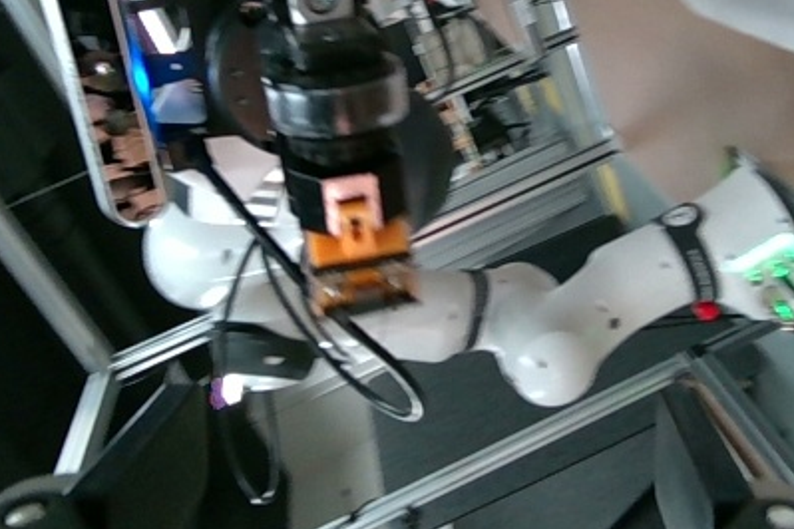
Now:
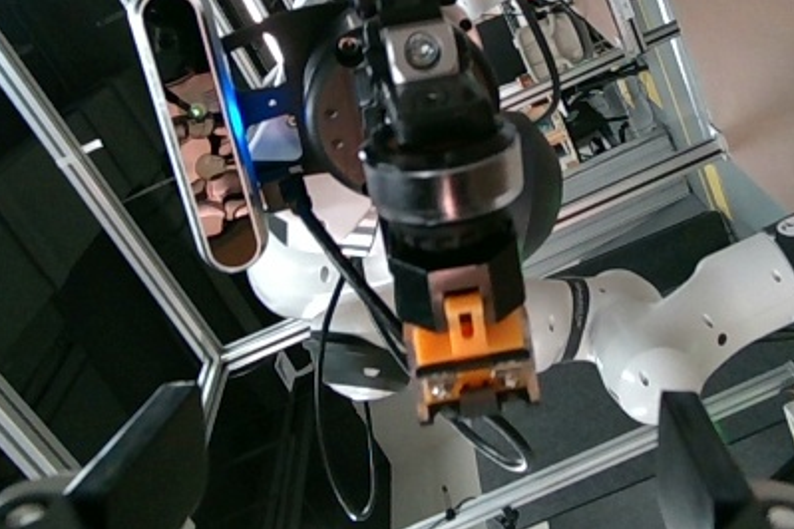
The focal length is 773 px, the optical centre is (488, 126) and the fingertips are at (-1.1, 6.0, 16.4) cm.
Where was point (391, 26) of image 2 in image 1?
out of view
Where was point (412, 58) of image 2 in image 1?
[312, 4]
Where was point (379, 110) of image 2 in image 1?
[281, 56]
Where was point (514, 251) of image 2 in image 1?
[398, 170]
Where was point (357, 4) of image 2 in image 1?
out of view
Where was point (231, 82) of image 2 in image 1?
[138, 44]
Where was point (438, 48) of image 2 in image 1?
out of view
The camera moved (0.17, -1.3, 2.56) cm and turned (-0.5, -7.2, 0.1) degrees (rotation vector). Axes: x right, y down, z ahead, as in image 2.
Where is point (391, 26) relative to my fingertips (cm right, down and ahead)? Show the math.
Match in image 1: out of view, so can't triangulate
Depth ~ 19.7 cm
Right of the camera = (x - centre x) * depth / focal length = (391 - 488) * 19.7 / 773 = -2.5 cm
Down from the camera = (y - centre y) * depth / focal length = (26 - 126) * 19.7 / 773 = -2.5 cm
From the fingertips = (right, down, depth) - fingertips = (-2.5, -2.5, 19.7) - (-1.1, 6.0, 16.4) = (-1.4, -8.5, 3.3) cm
Between the fingers? no
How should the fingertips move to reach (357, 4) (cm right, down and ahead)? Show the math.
Match in image 1: out of view, so can't triangulate
Depth ~ 20.0 cm
Right of the camera = (x - centre x) * depth / focal length = (357 - 488) * 20.0 / 773 = -3.4 cm
Down from the camera = (y - centre y) * depth / focal length = (4 - 126) * 20.0 / 773 = -3.2 cm
From the fingertips = (right, down, depth) - fingertips = (-3.4, -3.2, 20.0) - (-1.1, 6.0, 16.4) = (-2.3, -9.2, 3.6) cm
Between the fingers? no
